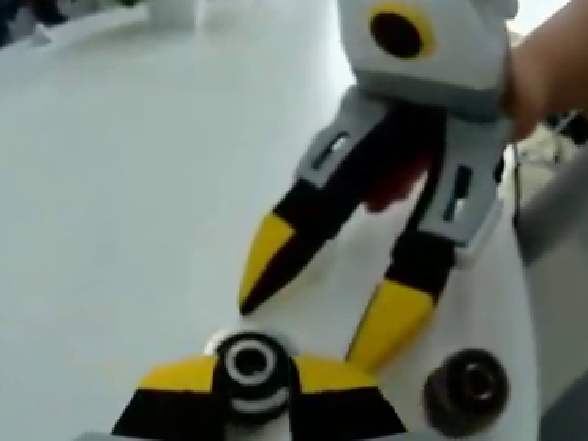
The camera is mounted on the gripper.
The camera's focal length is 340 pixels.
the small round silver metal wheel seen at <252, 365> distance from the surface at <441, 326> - 11 centimetres
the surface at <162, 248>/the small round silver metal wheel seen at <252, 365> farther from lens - The surface at <162, 248>
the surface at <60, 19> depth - 149 centimetres
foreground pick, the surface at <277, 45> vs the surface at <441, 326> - The surface at <441, 326>
